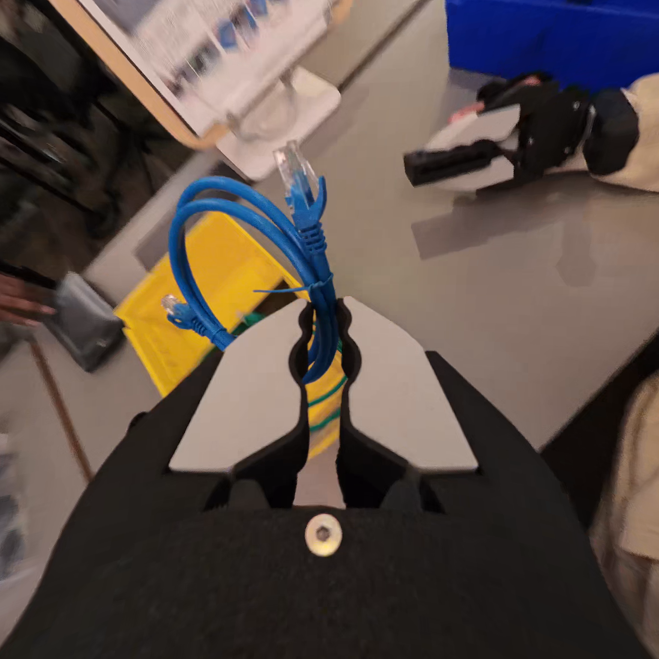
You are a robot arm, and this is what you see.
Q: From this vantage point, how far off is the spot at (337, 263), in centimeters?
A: Looks like 45.9 cm.
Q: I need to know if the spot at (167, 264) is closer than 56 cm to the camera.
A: yes
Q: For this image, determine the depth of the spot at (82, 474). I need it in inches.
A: I'd say 20.0 in.
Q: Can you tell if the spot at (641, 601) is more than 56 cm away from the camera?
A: no
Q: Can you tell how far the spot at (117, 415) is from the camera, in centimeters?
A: 51.0 cm.
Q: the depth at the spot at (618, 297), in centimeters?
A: 34.1 cm from the camera.
